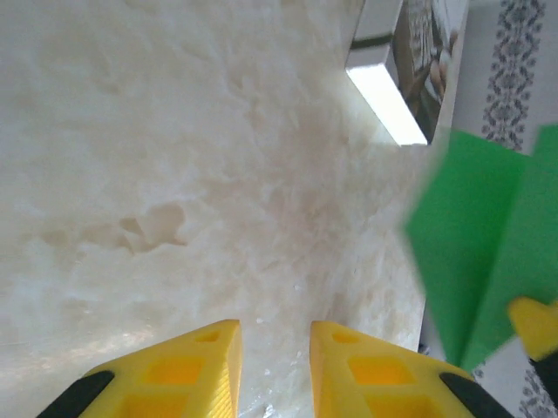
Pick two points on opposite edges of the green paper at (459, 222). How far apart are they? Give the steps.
Physical span ≈ 15.7 cm
Endpoints: (434, 320), (481, 139)
Span in the image = √((481 − 434)² + (320 − 139)²) = 187 px
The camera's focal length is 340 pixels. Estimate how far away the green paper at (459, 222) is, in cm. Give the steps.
Distance = focal length × physical span / span in the image = 340 × 15.7 / 187 = 28.5 cm
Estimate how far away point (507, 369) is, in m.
0.634
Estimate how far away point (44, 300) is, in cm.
15.8
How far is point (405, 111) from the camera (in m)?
0.364
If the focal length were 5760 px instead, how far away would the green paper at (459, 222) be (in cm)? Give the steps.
Distance = focal length × physical span / span in the image = 5760 × 15.7 / 187 = 483.6 cm
